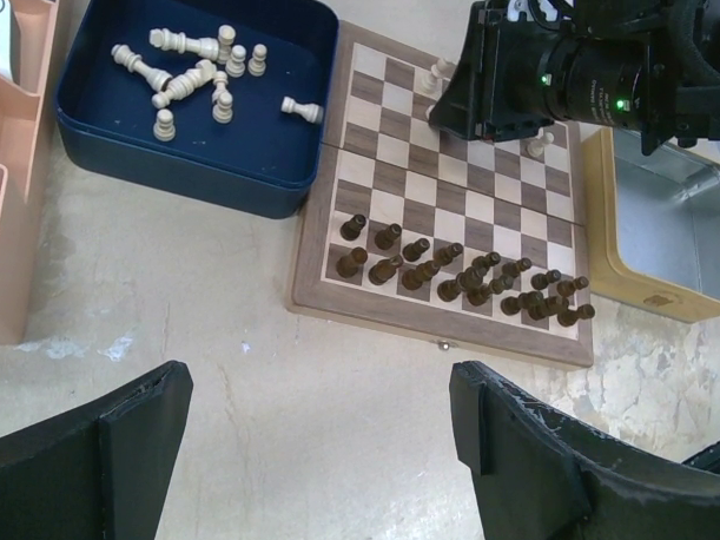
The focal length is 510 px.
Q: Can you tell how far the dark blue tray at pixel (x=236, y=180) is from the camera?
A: Seen from the camera, the dark blue tray lies at a depth of 0.370 m.
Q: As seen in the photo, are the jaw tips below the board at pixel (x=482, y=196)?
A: Yes.
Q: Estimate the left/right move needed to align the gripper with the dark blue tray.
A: The lateral move that lines the hand up with the dark blue tray is 0.077 m to the left.
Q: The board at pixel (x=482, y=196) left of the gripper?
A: No
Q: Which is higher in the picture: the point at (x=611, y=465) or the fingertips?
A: The fingertips are higher in the picture.
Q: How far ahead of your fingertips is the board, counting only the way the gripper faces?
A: The forward offset of the board from the gripper's fingertips along the approach axis is 0.303 m.
